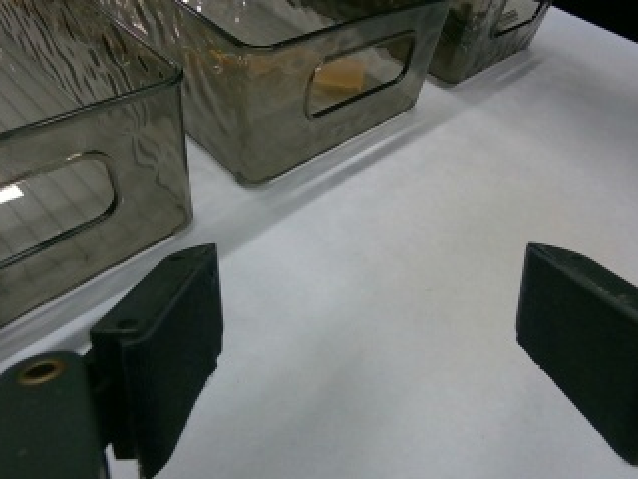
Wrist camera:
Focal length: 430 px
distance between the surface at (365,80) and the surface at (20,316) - 0.24 m
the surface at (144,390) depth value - 0.07 m
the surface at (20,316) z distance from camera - 0.16 m
